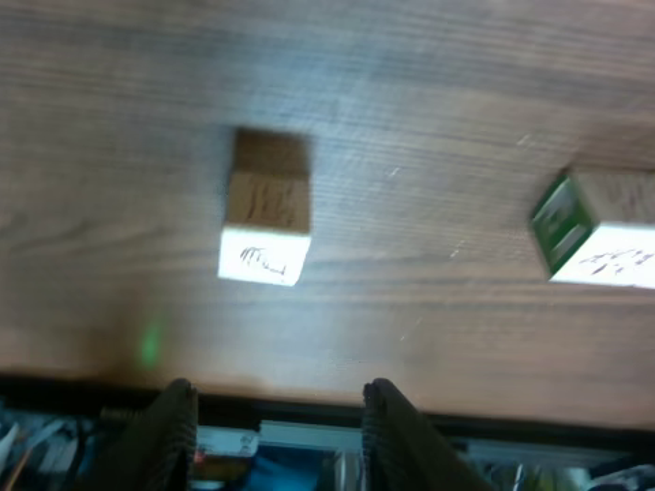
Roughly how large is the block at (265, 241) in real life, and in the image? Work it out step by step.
True size: about 4.0 cm
Edge pixels: (261, 281), (272, 175)
Apparent size = sqrt((272 - 261)^2 + (281 - 175)^2) = 107 px
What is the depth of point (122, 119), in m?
0.15
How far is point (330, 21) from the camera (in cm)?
12.1
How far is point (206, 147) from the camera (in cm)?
15.9
